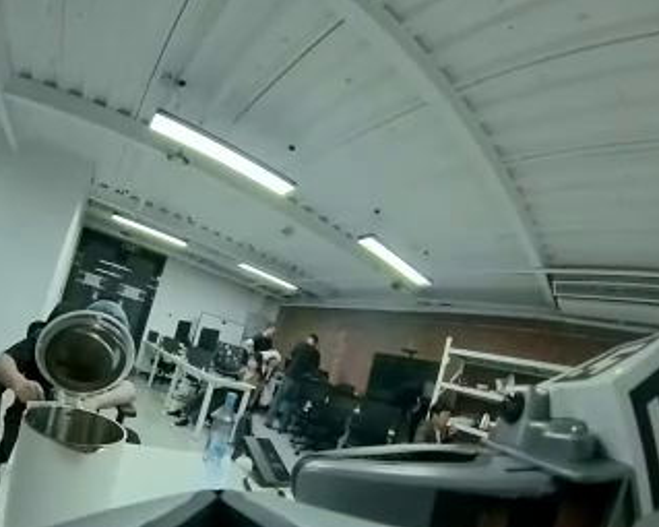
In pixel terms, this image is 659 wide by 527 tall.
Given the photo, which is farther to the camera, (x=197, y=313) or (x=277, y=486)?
(x=197, y=313)

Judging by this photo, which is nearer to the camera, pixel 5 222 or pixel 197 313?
pixel 5 222

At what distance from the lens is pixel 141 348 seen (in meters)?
4.27

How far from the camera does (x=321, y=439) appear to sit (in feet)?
13.79

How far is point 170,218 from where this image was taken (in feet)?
14.61

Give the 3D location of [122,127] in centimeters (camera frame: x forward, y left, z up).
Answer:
(237.5, 170.9, 133.6)

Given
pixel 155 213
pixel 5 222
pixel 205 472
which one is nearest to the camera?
pixel 205 472

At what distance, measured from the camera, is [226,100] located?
2275mm

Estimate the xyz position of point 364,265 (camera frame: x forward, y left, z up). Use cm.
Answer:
(456.6, -48.7, -2.4)

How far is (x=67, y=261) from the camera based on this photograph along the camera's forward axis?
11.216 ft

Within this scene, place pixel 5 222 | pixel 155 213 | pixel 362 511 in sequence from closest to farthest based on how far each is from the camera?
pixel 362 511, pixel 5 222, pixel 155 213

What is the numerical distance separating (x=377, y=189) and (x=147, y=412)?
365.5 centimetres

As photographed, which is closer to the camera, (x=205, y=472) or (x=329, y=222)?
(x=205, y=472)

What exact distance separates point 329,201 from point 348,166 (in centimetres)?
67.8

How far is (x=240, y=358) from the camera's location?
130.16 inches

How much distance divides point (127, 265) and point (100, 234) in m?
0.68

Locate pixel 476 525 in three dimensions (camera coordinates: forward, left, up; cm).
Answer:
(8.8, -5.9, -8.5)

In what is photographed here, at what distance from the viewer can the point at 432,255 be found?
4.13 m

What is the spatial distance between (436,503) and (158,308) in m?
4.99

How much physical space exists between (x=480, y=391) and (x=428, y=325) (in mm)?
1437

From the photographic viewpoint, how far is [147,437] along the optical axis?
7.845 ft

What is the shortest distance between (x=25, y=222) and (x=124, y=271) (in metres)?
1.94

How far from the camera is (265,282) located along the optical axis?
5.44 metres
